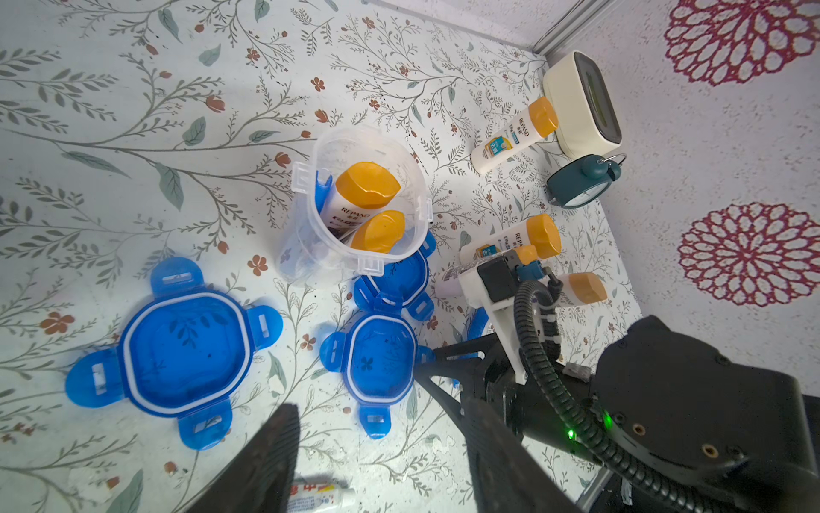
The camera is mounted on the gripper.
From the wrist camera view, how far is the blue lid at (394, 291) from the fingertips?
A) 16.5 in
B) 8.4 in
B
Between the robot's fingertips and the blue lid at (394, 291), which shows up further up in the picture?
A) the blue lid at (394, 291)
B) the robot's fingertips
A
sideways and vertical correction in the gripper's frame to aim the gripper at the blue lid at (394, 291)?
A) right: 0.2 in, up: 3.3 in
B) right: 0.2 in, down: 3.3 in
B
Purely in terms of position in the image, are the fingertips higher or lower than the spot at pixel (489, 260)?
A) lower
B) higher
A
